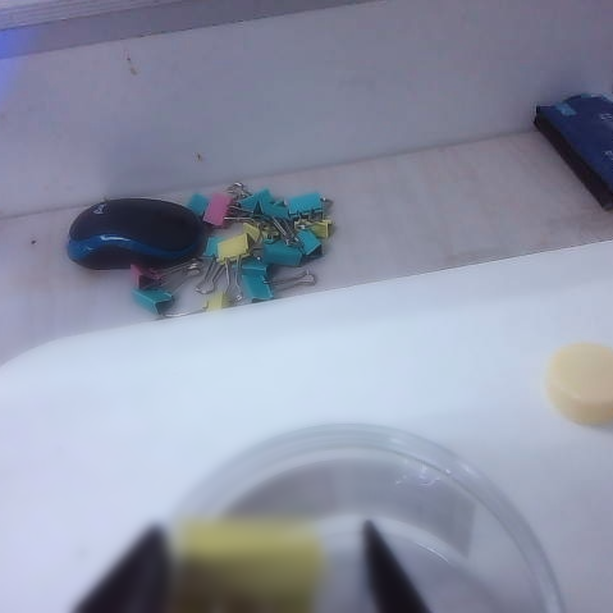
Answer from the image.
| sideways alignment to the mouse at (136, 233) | 13 centimeters to the left |
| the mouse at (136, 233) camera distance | 41 centimeters |
